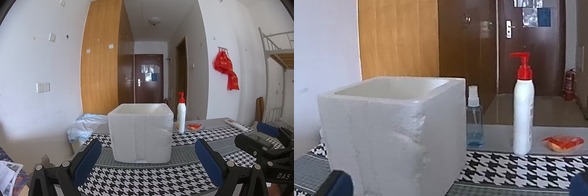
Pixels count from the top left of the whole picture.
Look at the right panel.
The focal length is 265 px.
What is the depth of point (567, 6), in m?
3.517
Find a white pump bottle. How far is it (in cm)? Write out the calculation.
Pixel: (523, 114)
Edges: (523, 52), (524, 154)
Size in pixels = sqrt((524 - 523)^2 + (154 - 52)^2) = 102 px
True size ≈ 19.9 cm
Depth = focal length * true size / size in pixels = 265 * 19.9 / 102 = 51.7 cm
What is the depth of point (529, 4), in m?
3.661
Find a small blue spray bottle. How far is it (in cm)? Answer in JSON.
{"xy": [474, 119], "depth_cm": 54.5}
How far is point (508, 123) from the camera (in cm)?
282.0
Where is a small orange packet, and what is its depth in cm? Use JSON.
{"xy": [562, 142], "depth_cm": 49.9}
